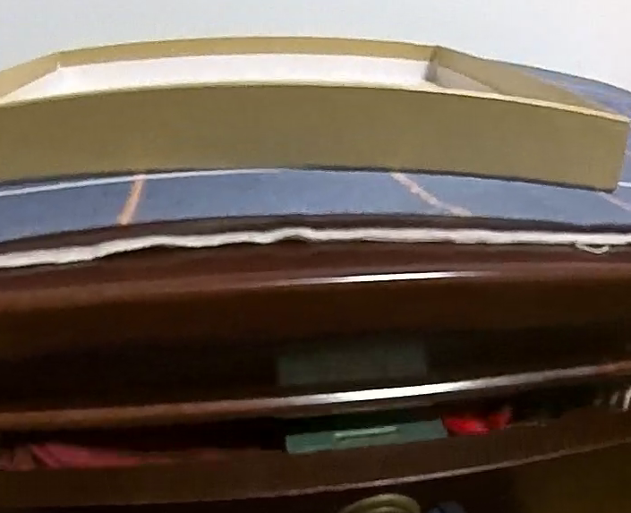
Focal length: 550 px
[request] I'd like the distance from the camera to the point at (115, 53). (Unit: millimeters) No need to be exact. Write numbers in words.
[reply] four hundred seven millimetres
[request] What depth would a depth sensor at the camera report for the point at (98, 62) (millimeters)? No need to be exact. Write numbers in words.
[reply] four hundred one millimetres
[request] From where this photo was taken, how far away is the point at (166, 410) (millimeters)? No need to be exact. Write numbers in words.
[reply] one hundred forty-four millimetres
